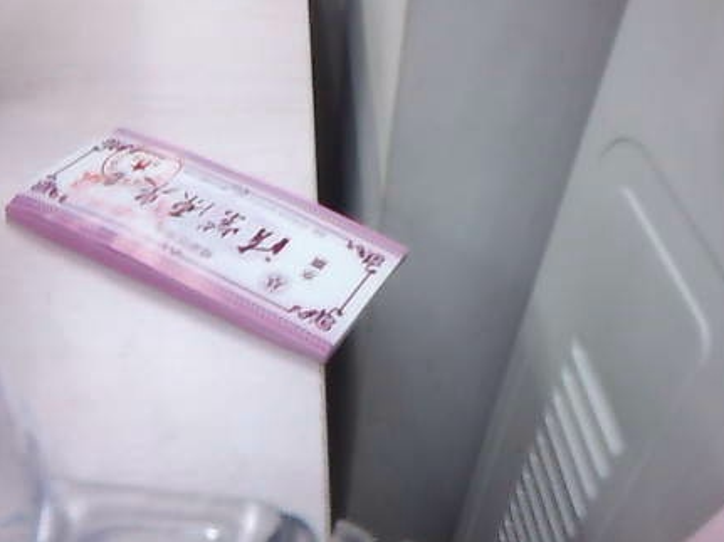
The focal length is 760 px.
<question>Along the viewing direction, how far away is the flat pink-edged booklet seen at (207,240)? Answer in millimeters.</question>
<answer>266 mm</answer>
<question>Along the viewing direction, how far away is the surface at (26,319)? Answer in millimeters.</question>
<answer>248 mm</answer>
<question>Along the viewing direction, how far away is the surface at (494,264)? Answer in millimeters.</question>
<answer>360 mm</answer>
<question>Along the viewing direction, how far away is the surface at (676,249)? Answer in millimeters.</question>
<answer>215 mm</answer>
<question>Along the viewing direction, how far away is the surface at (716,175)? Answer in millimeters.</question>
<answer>193 mm</answer>
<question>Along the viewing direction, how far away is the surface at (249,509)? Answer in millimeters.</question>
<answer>187 mm</answer>
